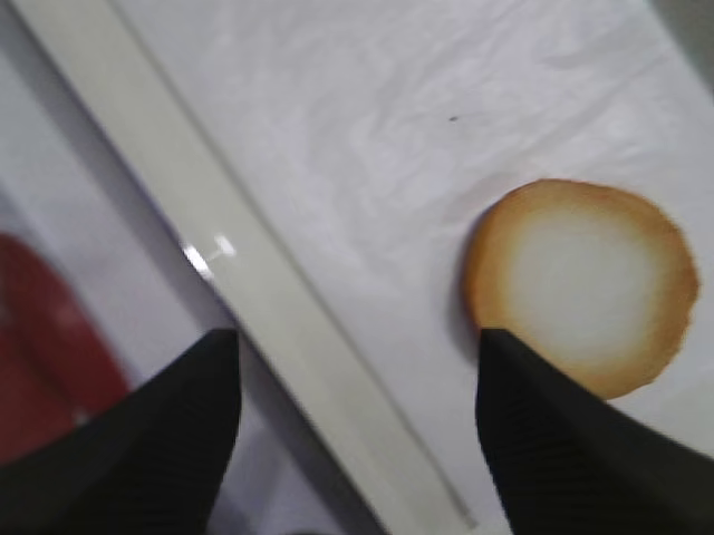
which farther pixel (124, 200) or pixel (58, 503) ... pixel (124, 200)
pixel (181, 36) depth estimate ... 9 in
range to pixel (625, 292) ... 9 in
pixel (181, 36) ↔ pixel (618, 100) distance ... 8 in
